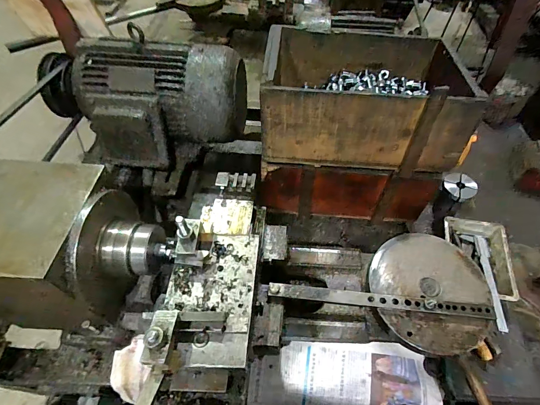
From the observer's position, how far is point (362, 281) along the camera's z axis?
0.524m

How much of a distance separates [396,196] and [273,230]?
10.68 inches

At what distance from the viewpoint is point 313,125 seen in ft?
1.703

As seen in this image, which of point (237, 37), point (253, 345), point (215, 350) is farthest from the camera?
point (237, 37)

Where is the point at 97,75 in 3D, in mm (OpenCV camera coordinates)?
(-310, -232, 610)

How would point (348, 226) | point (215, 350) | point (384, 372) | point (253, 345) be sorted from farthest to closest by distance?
point (348, 226)
point (384, 372)
point (253, 345)
point (215, 350)

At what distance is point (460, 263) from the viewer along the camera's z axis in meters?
0.500

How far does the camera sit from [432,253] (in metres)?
0.510

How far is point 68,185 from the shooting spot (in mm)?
416

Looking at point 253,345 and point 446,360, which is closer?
point 253,345

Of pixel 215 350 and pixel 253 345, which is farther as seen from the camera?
pixel 253 345

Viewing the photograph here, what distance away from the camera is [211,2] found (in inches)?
43.87

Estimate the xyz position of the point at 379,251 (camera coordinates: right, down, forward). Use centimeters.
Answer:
(18.6, 8.2, 51.8)

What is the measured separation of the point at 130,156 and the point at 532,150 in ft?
6.666

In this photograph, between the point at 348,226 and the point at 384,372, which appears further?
the point at 348,226

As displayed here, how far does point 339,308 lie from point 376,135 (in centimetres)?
29.4

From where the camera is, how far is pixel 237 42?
1.493m

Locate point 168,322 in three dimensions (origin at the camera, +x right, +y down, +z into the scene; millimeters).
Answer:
(-112, 134, 365)

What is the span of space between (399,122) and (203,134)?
376 millimetres

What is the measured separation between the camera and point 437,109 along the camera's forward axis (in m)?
0.463

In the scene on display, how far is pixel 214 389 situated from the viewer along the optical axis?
397mm

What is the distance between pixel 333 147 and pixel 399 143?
0.112 meters

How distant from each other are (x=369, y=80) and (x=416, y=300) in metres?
0.417
